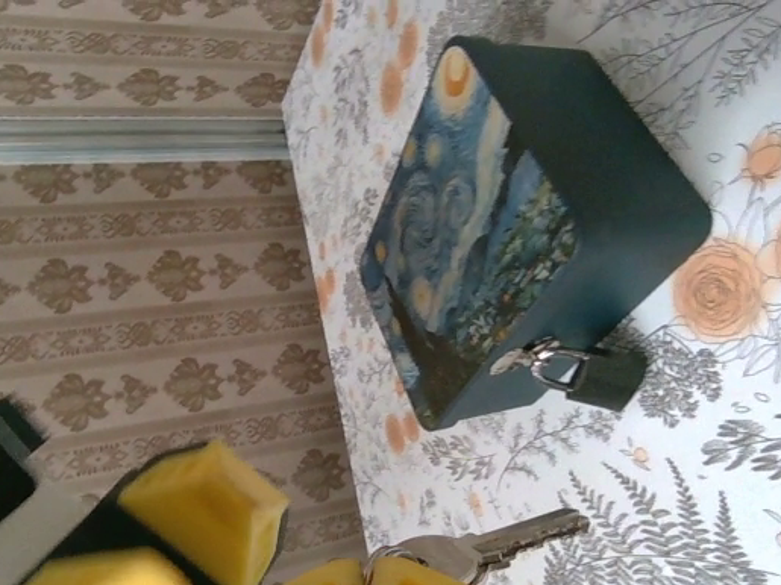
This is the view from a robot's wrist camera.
The span of the dark padlock at (605, 379) along its longest direction is 5.0 cm.
The camera is separated from the dark padlock at (605, 379) by 28.3 cm.
